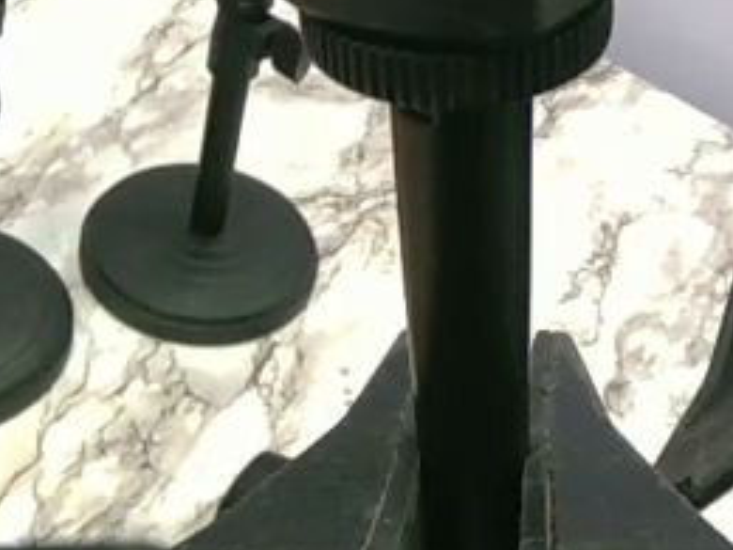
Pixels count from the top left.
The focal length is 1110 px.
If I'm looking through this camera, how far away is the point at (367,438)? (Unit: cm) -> It's roughly 10.5cm from the lens.
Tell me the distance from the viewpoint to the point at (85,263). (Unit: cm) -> Depth: 53.9cm.
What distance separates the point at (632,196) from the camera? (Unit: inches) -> About 26.9in from the camera.
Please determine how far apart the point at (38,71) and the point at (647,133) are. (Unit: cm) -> They're about 38.3cm apart.
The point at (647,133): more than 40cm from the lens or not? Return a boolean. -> true
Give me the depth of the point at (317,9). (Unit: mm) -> Its depth is about 69mm.
